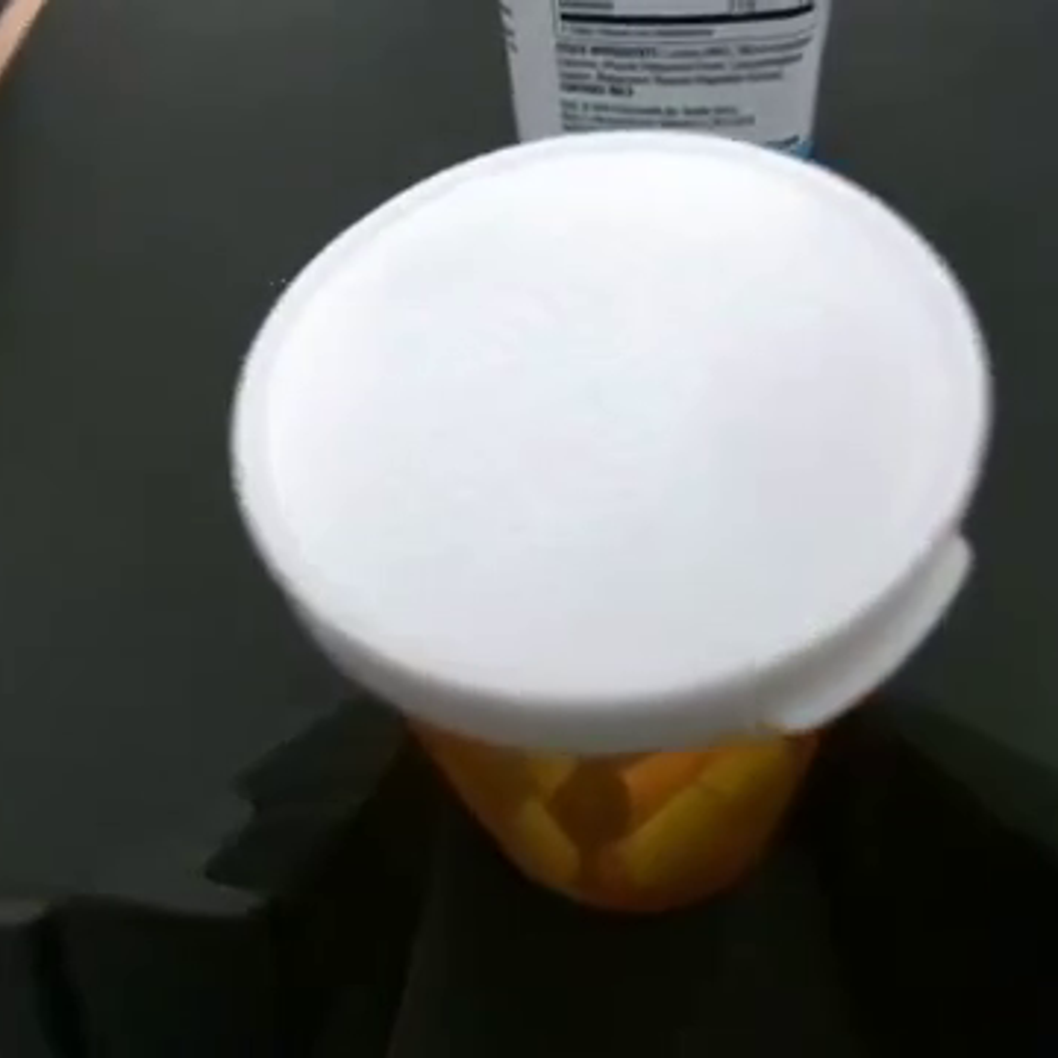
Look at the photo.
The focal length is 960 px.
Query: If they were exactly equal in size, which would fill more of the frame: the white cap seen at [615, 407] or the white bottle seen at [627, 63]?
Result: the white cap
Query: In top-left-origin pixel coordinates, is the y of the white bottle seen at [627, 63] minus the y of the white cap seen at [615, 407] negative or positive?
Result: negative
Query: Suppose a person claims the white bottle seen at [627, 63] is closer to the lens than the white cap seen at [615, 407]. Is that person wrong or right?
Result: wrong
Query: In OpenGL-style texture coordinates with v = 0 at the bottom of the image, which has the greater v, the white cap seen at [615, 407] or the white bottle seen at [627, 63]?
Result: the white bottle
